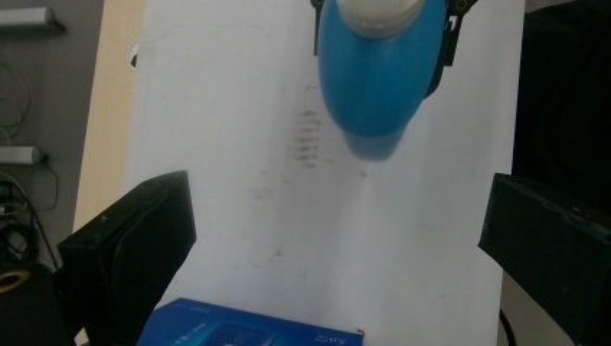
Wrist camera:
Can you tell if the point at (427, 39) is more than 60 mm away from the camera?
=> yep
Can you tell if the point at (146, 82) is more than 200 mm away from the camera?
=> yep
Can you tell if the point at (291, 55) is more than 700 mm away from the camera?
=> nope
